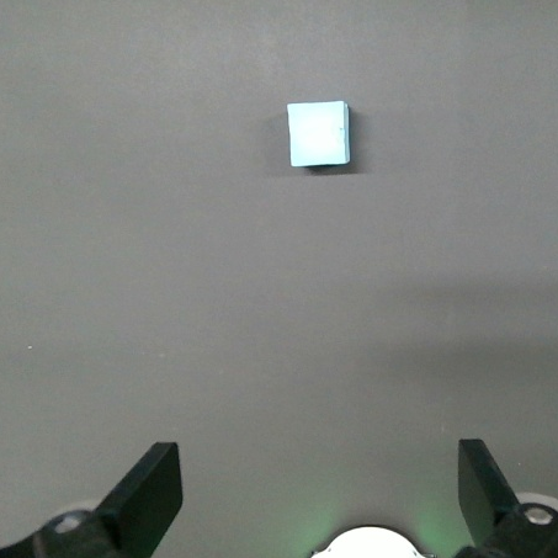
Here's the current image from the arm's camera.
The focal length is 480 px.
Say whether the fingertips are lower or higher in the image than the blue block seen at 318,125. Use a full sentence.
The fingertips are lower in the image.
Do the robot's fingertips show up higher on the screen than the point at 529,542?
Yes.
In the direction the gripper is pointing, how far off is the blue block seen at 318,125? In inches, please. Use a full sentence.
The gripper's remaining advance to be level with the blue block seen at 318,125 is 13.1 in.
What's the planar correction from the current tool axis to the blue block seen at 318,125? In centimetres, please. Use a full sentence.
To line the gripper up with the blue block seen at 318,125 in its own frame, it should move 2.3 cm to the left and 20.0 cm up.
